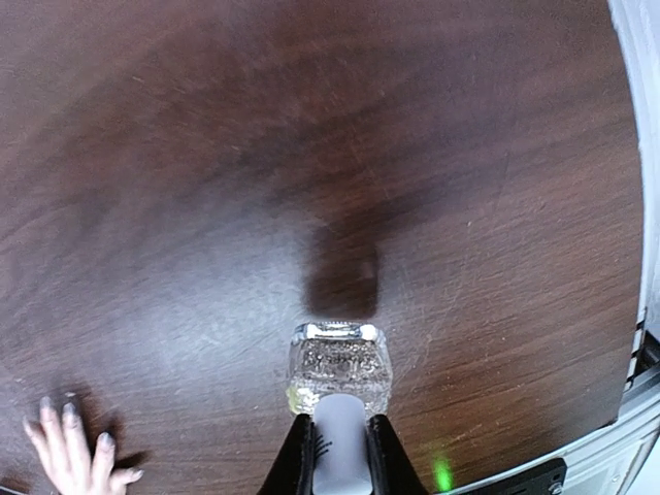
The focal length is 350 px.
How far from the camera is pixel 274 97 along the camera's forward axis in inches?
4.62

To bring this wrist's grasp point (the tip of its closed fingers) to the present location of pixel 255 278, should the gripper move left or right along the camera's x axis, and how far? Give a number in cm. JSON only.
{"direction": "left", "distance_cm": 3.5}

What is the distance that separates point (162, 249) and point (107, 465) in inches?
7.68

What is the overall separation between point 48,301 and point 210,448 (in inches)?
5.30

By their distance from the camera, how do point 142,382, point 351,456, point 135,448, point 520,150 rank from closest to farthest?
point 351,456, point 520,150, point 142,382, point 135,448

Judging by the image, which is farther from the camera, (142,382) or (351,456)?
(142,382)

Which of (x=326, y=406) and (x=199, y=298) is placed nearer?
(x=326, y=406)

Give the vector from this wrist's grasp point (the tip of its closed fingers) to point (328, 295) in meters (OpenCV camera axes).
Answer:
(-0.004, -0.033, 0.055)

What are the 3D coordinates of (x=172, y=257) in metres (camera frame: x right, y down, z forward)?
(-0.070, 0.005, 0.140)

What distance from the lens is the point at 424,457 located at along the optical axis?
192 mm

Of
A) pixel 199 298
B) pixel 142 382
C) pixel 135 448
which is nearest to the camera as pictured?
pixel 199 298

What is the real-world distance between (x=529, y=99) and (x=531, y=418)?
18.9cm

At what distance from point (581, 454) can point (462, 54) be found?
0.311 metres

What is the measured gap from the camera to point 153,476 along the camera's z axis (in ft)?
0.698

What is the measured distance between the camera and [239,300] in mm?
148

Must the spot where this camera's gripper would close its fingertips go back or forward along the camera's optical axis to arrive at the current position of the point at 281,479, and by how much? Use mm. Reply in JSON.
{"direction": "back", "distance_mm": 32}

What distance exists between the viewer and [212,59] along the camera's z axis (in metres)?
0.111

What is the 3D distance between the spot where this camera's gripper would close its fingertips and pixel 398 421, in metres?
0.102

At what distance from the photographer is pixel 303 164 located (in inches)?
4.98

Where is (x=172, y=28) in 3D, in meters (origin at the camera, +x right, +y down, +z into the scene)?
(-0.062, -0.083, 0.106)

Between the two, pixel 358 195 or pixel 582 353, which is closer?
pixel 358 195

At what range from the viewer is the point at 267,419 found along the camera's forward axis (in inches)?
6.97

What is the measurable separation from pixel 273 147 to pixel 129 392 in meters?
0.169

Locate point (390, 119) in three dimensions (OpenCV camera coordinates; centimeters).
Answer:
(2.0, -4.6, 12.0)

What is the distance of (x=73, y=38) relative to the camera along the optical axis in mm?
103

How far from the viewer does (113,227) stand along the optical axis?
0.444 ft

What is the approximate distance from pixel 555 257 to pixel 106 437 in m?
0.281
